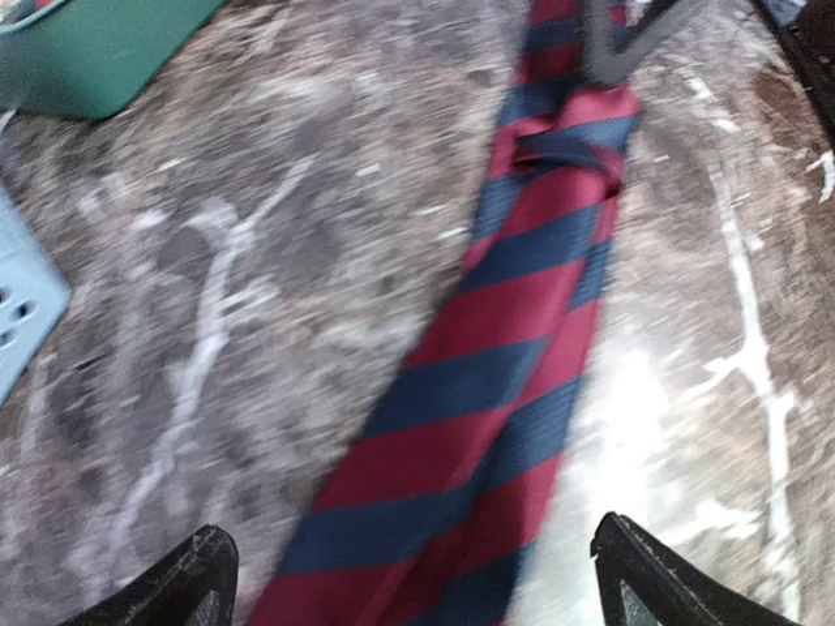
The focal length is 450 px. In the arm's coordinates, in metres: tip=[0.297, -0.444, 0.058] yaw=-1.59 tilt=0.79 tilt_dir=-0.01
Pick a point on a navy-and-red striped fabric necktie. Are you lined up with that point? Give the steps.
Navy-and-red striped fabric necktie: pixel (419, 534)
Where the gripper would land if lowered straight down: (417, 535)
Offset right in the picture ≈ 0.000 m
Offset up in the picture ≈ 0.001 m
Picture right, in the arm's axes = (cos(yaw), sin(yaw)) = (cos(-1.59), sin(-1.59)) = (-0.019, -1.000)
Picture up, in the arm's axes = (-sin(yaw), cos(yaw)) = (1.000, -0.019)
Move = offset right × picture right + offset up × picture up = 0.000 × (-0.019, -1.000) + 0.001 × (1.000, -0.019) = (0.001, 0.000) m
Goal = tip + move = (0.297, -0.444) + (0.001, 0.000) = (0.298, -0.444) m
Length of the move = √(0.001² + 0.000²) = 0.001 m
Lined up (within 0.02 m)? 0.001 < 0.02, so yes
